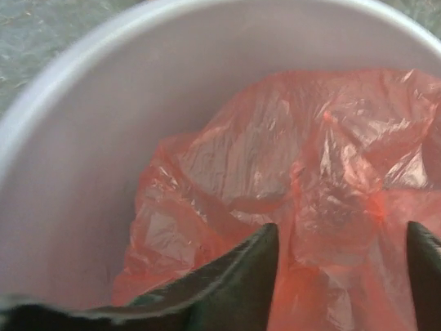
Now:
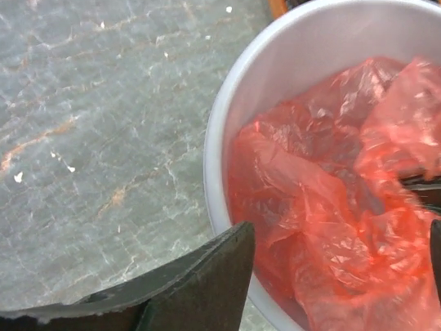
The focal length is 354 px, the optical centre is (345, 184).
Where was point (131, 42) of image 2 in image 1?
out of view
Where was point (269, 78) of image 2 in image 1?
[76, 160]
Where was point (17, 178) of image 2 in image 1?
out of view
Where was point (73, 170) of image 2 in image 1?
out of view
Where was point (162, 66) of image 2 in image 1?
out of view
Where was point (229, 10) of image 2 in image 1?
out of view
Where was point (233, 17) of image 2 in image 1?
out of view
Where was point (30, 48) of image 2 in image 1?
out of view
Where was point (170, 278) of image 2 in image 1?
on the gripper
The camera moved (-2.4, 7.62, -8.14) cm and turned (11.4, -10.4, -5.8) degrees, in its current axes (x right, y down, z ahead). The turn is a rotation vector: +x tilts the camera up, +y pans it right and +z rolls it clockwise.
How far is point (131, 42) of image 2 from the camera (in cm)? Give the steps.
Same point in image 1: out of view, so can't triangulate
Depth ≈ 44.0 cm
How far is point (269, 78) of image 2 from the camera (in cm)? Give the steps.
Same point in image 1: (76, 160)
Lens distortion: small
Corrected for the turn = (76, 160) rotated by (-11.4, 10.4, 5.8) degrees = (166, 208)
Parallax in y = 208 − 78 = 130 px
Pixels from centre = 208 − 184 = 24 px
Depth = (focal length × move down − pixels from centre × move ahead) / parallax = (354 × 7.62 − 24 × (-8.14)) / 130 = (2697.48 − (-195.36)) / 130 = 2892.84 / 130 = 22.3 cm
